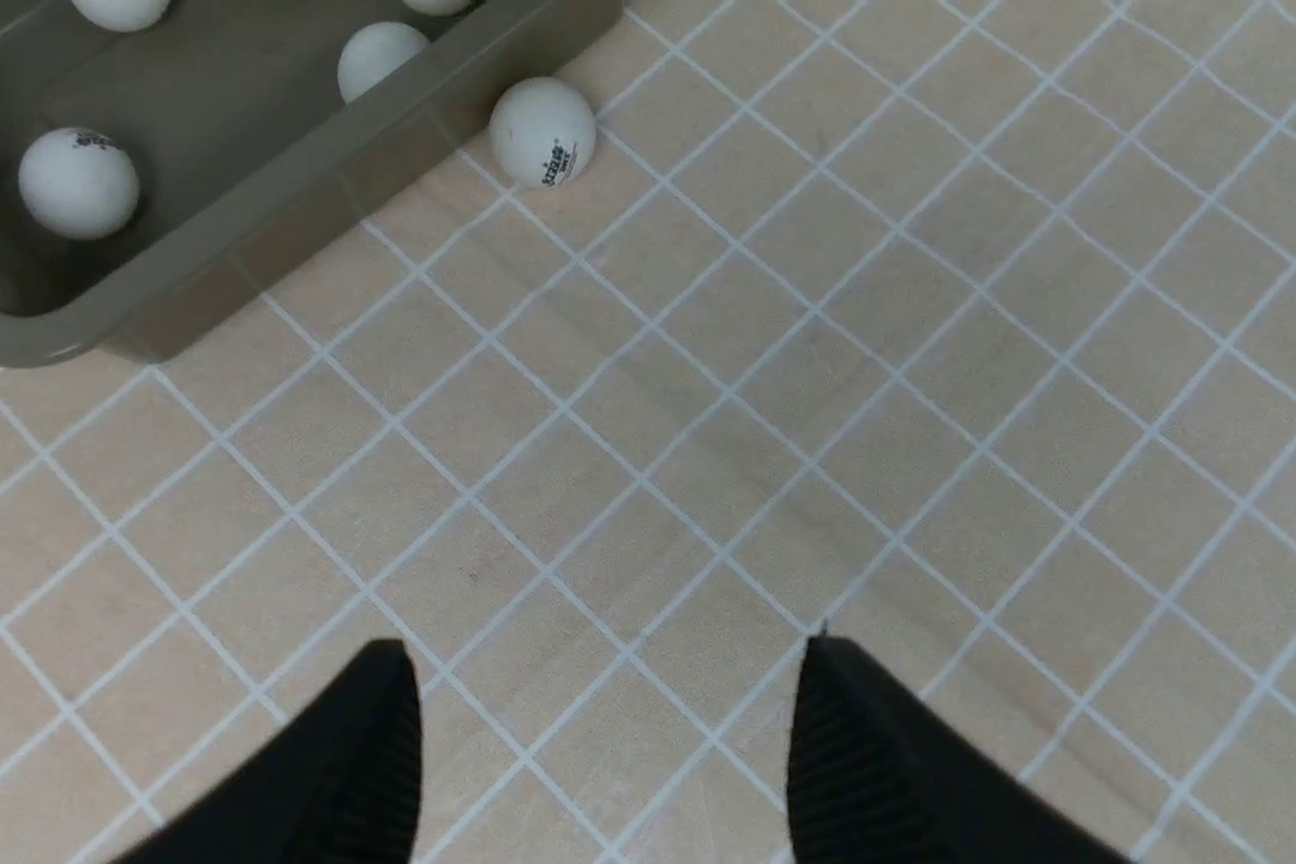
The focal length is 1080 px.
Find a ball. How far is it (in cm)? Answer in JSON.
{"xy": [541, 118], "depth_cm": 39.4}
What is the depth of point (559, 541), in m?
0.381
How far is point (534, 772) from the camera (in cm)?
35.5
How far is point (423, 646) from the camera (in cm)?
36.8
